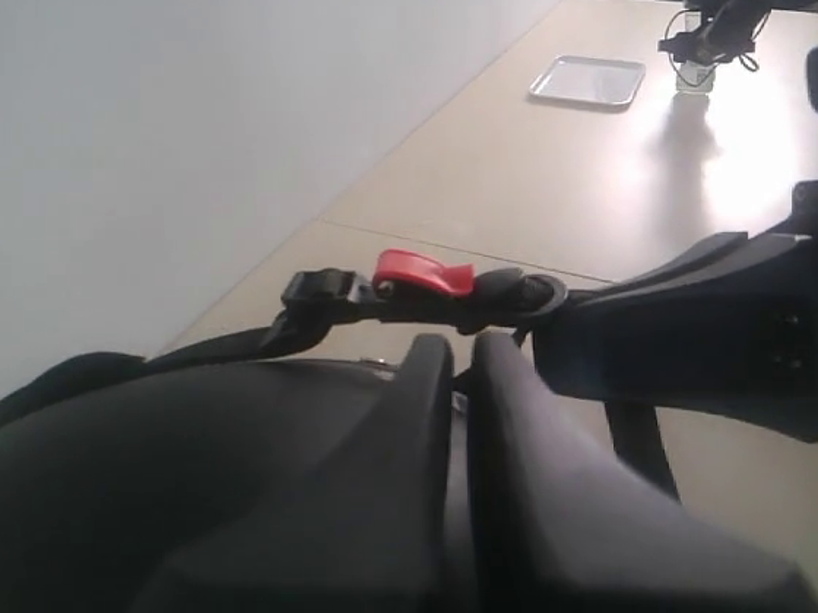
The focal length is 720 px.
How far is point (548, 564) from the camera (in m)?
0.055
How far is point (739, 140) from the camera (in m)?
0.829
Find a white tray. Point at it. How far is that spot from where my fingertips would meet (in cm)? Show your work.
Where the fingertips would meet: pixel (474, 421), depth ≈ 12.0 cm
White tray: pixel (576, 79), depth ≈ 101.6 cm
Ahead = object depth − fingertip depth = 101.6 − 12.0 = 89.6 cm
Right of the fingertips ≈ 15.6 cm
Down from the fingertips ≈ -24.5 cm
Straight-line distance = √(ahead² + right² + down²) = √(89.6² + 15.6² + (-24.5)²) = 94.2 cm
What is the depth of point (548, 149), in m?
0.836
